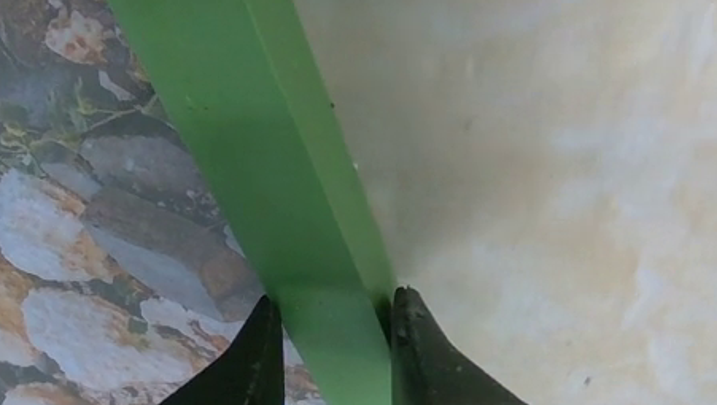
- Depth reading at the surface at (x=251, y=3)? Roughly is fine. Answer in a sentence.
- From the viewpoint of this photo, the surface at (x=251, y=3) is 10 cm away.
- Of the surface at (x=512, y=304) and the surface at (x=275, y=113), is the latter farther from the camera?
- no
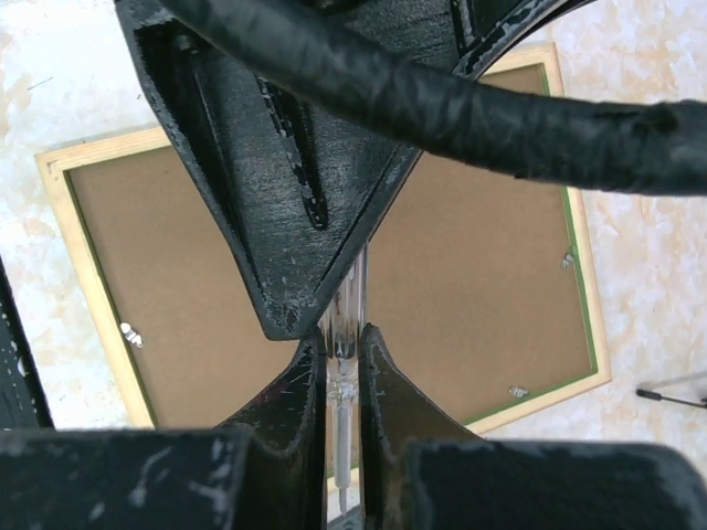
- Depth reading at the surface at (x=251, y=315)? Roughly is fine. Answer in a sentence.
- From the viewpoint of this photo, the surface at (x=251, y=315) is 40 cm away.
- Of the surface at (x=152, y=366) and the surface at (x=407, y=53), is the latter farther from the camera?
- no
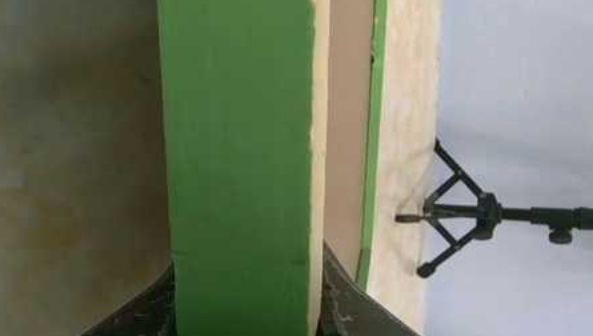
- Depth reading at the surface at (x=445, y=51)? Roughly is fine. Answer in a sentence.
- From the viewpoint of this photo, the surface at (x=445, y=51) is 65 cm away.
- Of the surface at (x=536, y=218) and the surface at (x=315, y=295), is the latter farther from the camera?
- no
